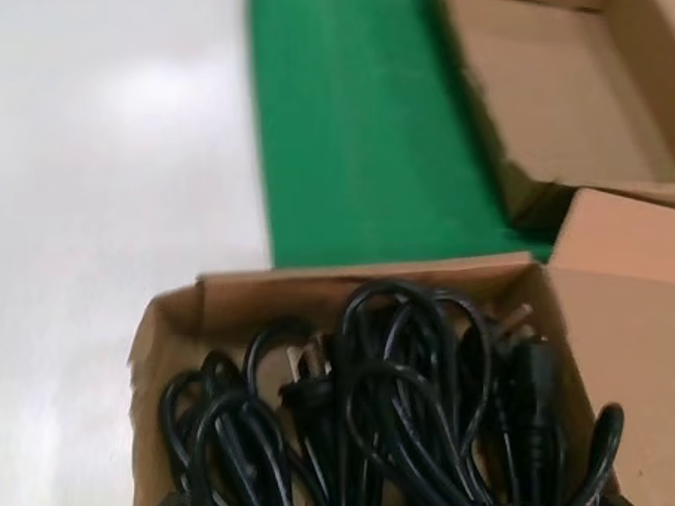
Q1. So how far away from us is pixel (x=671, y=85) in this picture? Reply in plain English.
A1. Pixel (x=671, y=85) sits about 0.476 m away.

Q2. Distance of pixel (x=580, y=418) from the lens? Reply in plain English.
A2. 0.284 m or so.

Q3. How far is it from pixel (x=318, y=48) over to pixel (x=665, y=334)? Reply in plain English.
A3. They're about 0.301 m apart.

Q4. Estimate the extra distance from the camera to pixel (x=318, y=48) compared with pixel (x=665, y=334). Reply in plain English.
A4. That's about 0.089 m.

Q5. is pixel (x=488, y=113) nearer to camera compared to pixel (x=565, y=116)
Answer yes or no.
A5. Yes

